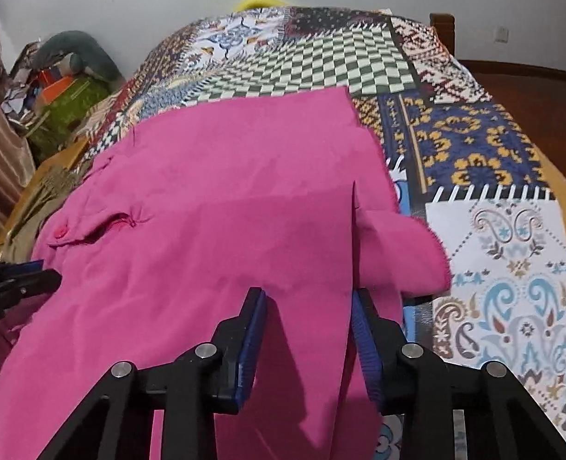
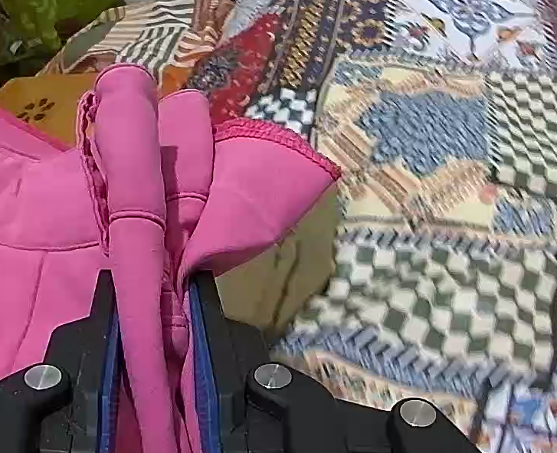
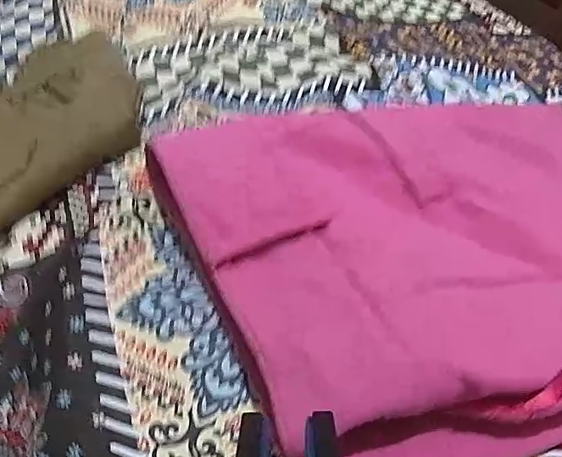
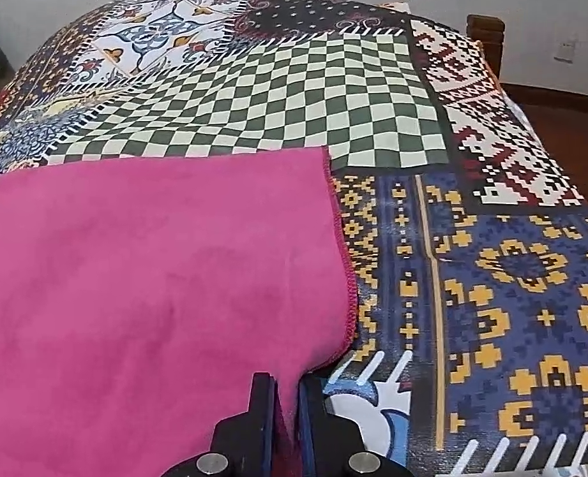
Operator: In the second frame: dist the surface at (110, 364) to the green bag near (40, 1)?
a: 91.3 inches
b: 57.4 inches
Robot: b: 57.4 inches
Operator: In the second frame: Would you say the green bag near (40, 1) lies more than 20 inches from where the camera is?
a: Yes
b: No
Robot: a: Yes
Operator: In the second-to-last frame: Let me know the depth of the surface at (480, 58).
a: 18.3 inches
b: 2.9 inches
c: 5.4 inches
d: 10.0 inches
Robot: a: 18.3 inches
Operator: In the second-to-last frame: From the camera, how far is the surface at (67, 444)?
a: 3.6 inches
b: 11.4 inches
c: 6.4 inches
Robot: c: 6.4 inches
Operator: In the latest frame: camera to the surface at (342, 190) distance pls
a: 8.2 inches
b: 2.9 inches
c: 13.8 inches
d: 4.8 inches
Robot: a: 8.2 inches
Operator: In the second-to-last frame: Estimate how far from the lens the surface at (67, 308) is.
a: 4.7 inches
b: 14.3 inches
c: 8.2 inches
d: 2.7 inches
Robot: c: 8.2 inches
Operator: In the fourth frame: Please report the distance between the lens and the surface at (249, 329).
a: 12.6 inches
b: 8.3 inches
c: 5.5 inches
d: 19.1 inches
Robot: c: 5.5 inches
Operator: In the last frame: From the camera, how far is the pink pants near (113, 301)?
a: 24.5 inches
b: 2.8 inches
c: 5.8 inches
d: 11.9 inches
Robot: c: 5.8 inches
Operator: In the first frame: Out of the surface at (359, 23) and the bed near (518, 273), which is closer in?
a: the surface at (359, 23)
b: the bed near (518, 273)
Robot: b: the bed near (518, 273)
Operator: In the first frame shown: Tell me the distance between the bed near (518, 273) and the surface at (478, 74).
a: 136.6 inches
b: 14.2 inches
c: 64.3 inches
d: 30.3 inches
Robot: c: 64.3 inches
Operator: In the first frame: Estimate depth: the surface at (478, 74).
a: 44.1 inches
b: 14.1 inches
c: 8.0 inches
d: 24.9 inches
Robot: a: 44.1 inches
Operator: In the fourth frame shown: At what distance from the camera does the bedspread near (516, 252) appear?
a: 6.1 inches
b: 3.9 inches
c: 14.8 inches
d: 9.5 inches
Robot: a: 6.1 inches
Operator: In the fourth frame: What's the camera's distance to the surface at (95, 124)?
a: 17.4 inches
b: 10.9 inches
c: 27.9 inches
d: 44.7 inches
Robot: b: 10.9 inches
